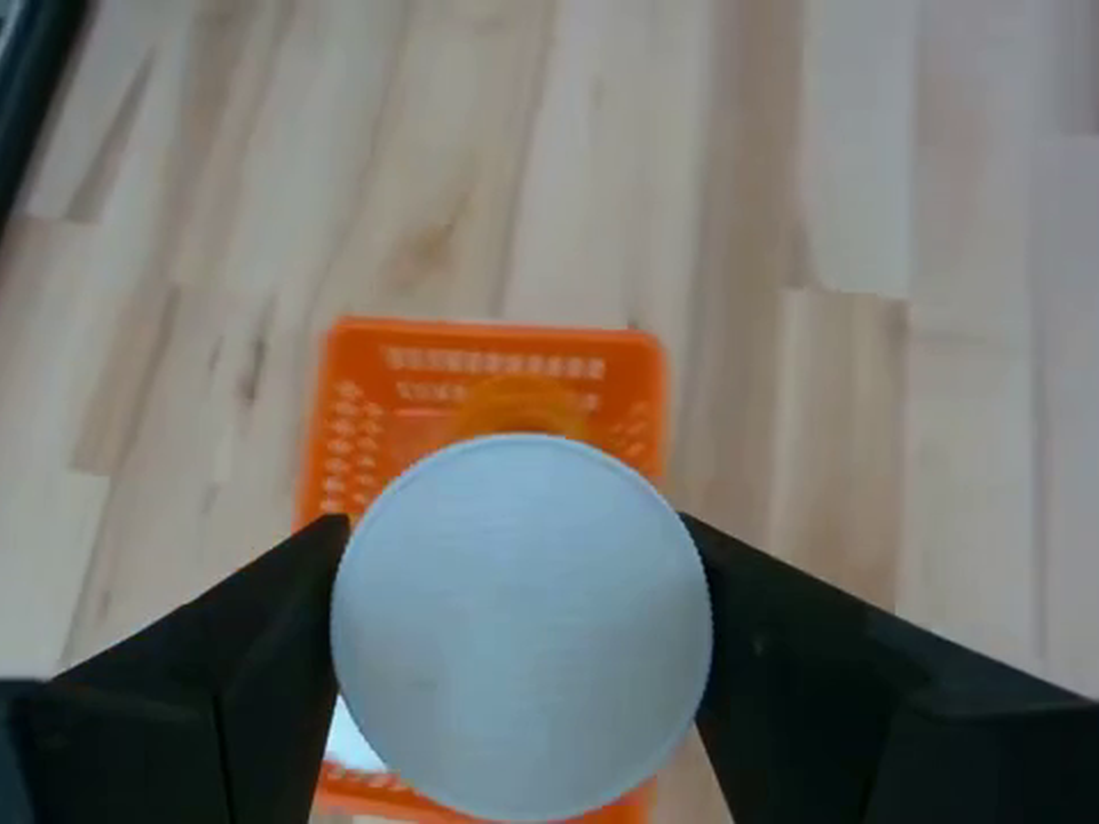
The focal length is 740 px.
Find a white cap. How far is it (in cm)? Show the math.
Location: (520, 607)
Edges: (333, 627), (710, 627)
Apparent size = 710 - 333 = 377 px
True size ≈ 4.4 cm
Depth = focal length · true size / apparent size = 740 · 4.4 / 377 = 8.6 cm
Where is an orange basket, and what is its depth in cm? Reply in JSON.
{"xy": [429, 385], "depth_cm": 27.4}
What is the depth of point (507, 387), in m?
0.264
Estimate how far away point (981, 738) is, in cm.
4.9
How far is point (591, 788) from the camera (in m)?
0.084
